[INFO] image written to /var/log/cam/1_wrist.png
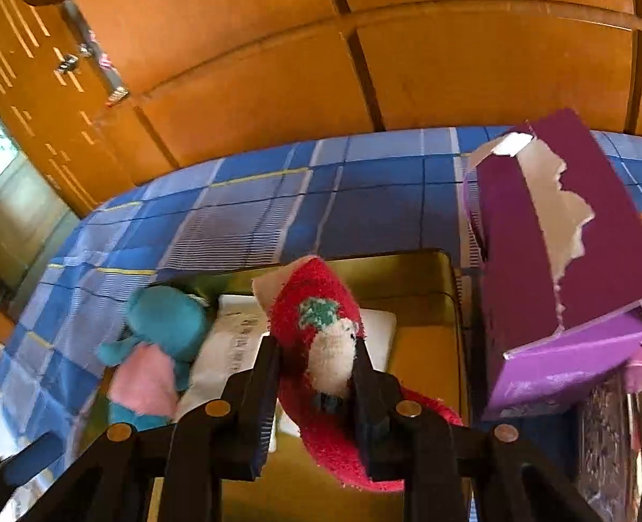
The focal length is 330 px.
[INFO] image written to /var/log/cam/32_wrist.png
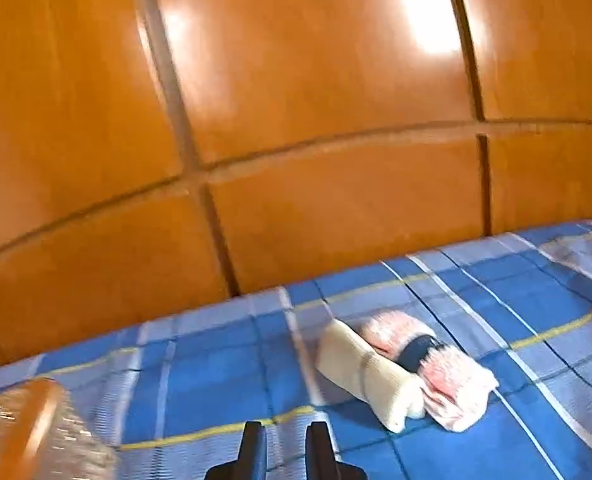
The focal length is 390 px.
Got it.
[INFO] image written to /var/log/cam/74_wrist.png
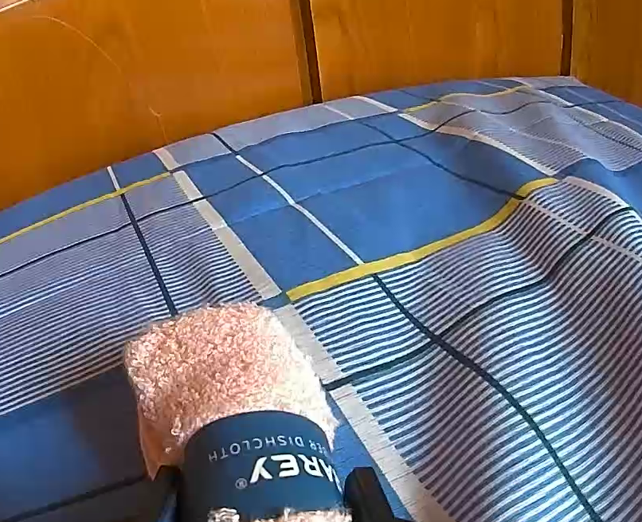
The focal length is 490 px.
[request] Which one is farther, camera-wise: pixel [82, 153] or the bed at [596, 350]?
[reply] Pixel [82, 153]
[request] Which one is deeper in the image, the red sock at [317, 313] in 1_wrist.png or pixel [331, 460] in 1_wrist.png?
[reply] The red sock at [317, 313] in 1_wrist.png
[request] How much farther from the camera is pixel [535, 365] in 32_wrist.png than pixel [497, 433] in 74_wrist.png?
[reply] 0.136 m
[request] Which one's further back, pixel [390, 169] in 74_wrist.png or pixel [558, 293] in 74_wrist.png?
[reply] Pixel [390, 169] in 74_wrist.png
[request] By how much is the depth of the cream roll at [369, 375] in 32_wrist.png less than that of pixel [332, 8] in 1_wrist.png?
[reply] 0.040 m
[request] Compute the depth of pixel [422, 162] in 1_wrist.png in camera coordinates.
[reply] 0.330 m
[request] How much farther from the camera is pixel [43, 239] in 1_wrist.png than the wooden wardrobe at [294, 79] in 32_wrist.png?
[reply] 1.877 m
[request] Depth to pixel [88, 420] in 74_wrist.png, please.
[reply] 0.148 m
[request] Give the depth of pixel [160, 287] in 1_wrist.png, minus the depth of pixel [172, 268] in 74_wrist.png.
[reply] 0.045 m
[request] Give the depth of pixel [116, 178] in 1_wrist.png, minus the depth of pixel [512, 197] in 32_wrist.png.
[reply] 0.643 m
